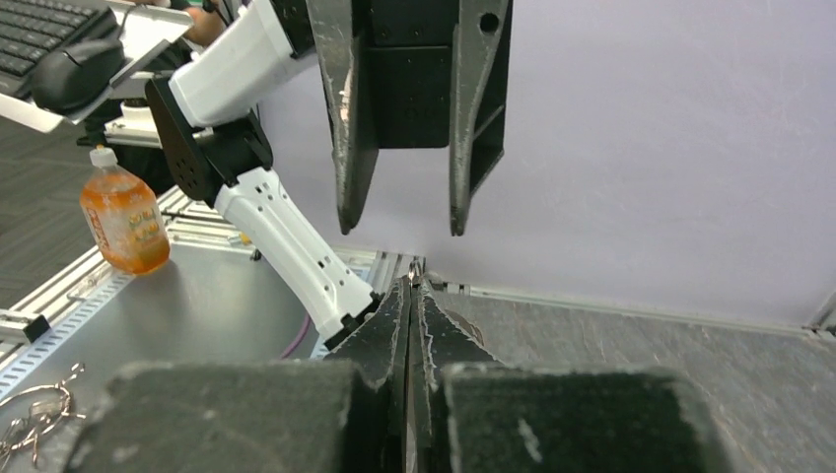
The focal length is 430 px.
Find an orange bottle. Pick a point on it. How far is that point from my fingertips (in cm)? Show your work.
Where the fingertips would meet: pixel (411, 286), depth ~ 15.0 cm
Orange bottle: pixel (122, 222), depth ~ 63.6 cm
Ahead = object depth - fingertip depth = 63.6 - 15.0 = 48.6 cm
Right of the fingertips ~ -43.9 cm
Down from the fingertips ~ -4.0 cm
Straight-line distance = sqrt(ahead**2 + right**2 + down**2) = sqrt(48.6**2 + (-43.9)**2 + (-4.0)**2) = 65.6 cm
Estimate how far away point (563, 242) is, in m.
0.737
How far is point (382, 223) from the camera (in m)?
0.764
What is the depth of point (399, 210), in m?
0.744
